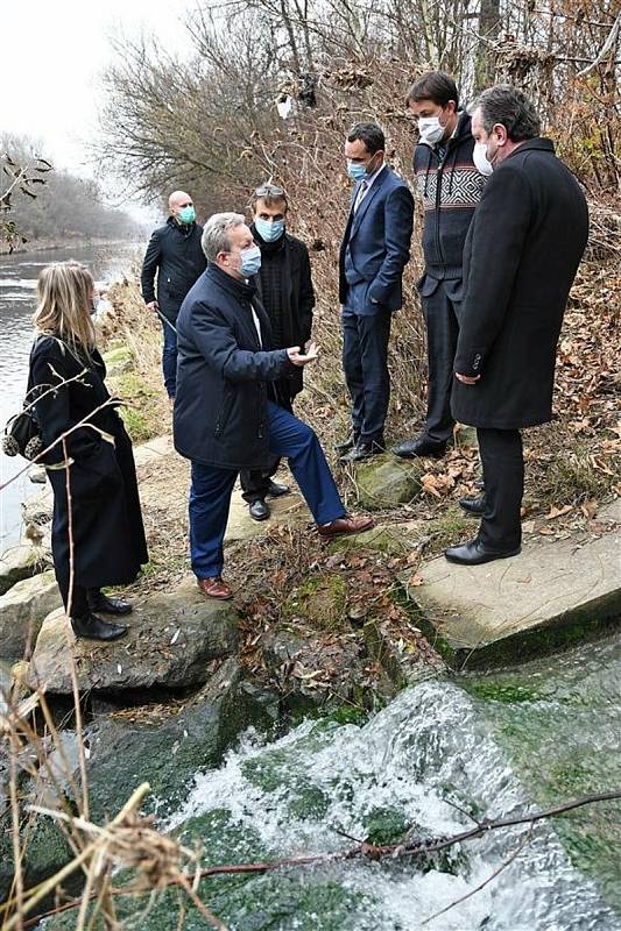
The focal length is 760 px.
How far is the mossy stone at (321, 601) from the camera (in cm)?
390.7
